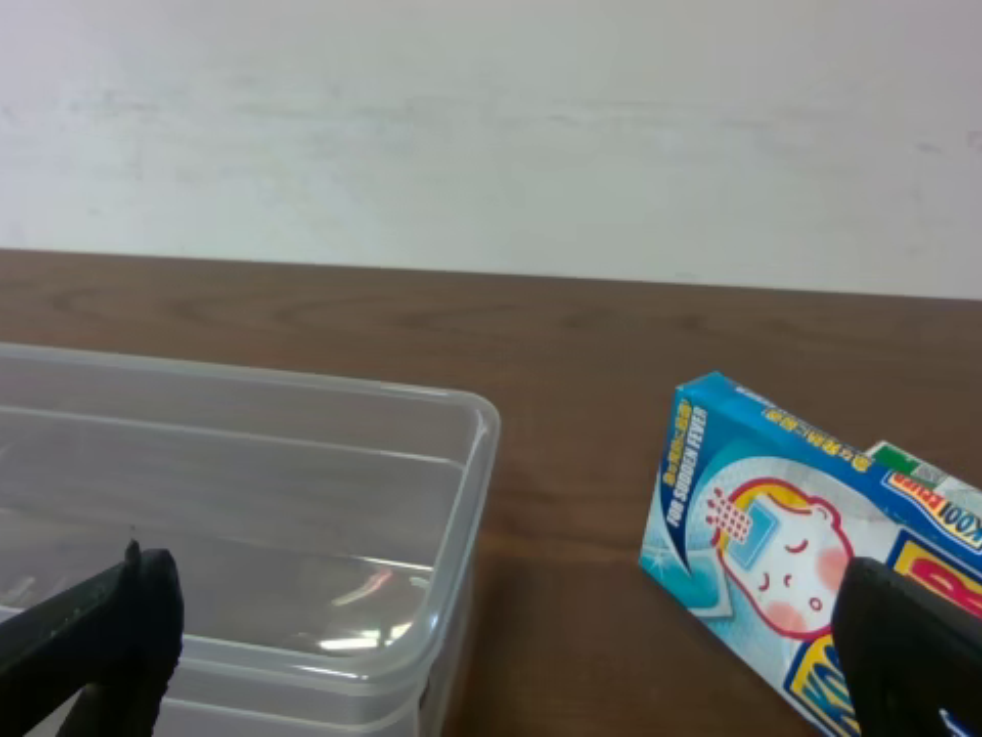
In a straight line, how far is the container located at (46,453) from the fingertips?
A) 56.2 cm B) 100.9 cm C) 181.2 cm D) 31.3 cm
D
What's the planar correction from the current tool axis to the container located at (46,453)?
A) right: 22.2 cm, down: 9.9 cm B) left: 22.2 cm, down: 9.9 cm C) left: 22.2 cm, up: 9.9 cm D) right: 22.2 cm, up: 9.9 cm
B
